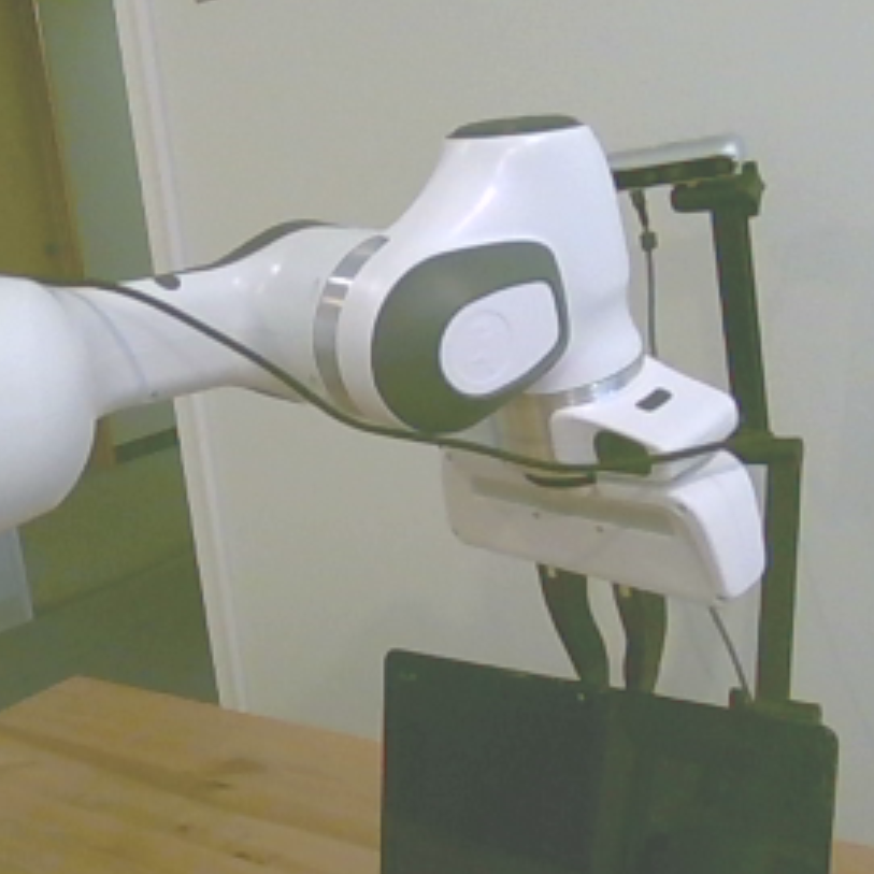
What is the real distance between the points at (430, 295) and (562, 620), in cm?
27.3
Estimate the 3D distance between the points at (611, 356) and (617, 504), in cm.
8.3
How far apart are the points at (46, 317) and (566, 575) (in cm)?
38.0
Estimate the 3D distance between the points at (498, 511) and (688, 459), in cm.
15.0
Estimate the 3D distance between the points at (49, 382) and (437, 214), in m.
0.215
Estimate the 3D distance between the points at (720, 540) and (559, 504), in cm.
10.4
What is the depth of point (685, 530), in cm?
64.5
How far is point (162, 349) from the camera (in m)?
0.630
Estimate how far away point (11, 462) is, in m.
0.474
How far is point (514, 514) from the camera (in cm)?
74.0
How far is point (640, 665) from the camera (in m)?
0.730
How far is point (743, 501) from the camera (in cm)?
63.8
